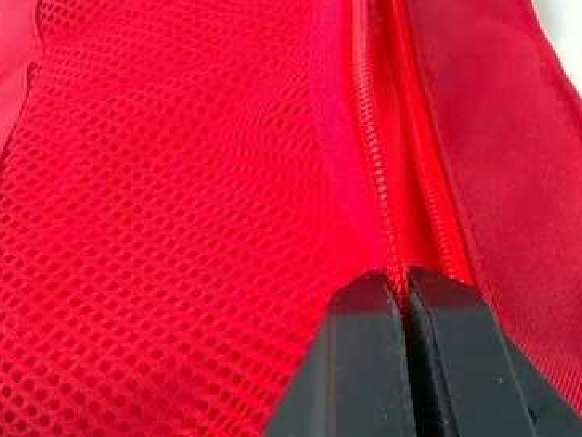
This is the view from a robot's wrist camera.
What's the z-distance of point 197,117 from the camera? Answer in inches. ~5.8 inches
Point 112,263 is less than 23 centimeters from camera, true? yes
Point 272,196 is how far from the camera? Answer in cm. ~12.8 centimeters
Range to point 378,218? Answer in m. ~0.110 meters
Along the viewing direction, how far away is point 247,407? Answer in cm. ~10.8 centimeters
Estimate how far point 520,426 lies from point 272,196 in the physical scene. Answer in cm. ~7.8 centimeters
